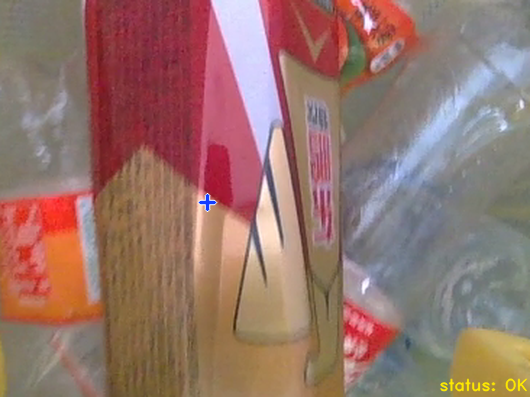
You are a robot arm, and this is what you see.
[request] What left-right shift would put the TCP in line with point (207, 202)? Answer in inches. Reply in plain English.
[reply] Measured sideways from the fingers, the position of point (207, 202) is 0.2in left.
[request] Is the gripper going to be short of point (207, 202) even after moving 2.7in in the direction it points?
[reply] Nope.
